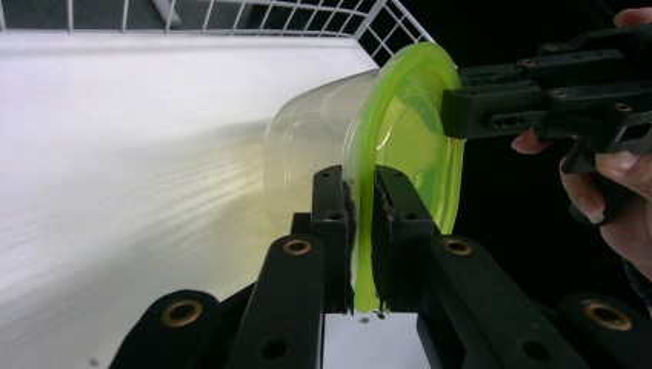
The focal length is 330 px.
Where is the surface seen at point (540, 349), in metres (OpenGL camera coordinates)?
(0.031, -0.024, -0.048)

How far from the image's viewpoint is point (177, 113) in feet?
0.570

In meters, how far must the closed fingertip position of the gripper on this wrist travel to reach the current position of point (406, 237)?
0.038

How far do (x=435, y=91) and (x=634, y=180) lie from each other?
0.098 m

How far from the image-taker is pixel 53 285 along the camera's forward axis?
109 millimetres

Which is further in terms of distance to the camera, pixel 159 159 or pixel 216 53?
pixel 216 53

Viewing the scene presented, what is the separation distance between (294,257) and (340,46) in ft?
0.956

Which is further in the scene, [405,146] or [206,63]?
[206,63]

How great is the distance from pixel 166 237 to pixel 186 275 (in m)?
0.018

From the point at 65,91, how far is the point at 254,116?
0.303ft

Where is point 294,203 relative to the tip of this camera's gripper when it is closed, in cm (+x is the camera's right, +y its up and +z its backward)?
(-2.6, -0.2, -6.0)

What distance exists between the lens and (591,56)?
163 mm

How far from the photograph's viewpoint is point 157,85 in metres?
0.177

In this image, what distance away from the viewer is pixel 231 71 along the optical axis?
21.6 centimetres

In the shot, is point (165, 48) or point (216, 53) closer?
point (165, 48)

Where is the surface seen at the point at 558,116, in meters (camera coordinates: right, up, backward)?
(0.098, 0.029, -0.140)

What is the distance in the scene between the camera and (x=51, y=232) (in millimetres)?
117

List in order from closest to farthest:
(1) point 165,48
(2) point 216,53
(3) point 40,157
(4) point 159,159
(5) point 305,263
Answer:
(5) point 305,263
(3) point 40,157
(4) point 159,159
(1) point 165,48
(2) point 216,53

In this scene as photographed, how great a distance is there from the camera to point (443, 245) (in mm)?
73

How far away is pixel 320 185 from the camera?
0.100m

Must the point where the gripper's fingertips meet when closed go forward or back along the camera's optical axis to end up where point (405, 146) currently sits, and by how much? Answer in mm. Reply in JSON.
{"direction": "forward", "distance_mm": 53}

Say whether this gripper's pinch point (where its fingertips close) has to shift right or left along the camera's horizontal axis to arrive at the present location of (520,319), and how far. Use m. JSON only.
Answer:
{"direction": "right", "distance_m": 0.021}

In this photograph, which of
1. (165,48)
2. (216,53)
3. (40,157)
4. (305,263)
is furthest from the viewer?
(216,53)

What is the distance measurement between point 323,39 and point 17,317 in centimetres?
28.7

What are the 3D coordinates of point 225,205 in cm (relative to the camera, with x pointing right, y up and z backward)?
(-4.8, -1.0, -16.0)

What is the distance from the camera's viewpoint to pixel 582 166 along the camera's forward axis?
163mm

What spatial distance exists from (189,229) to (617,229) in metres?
0.237
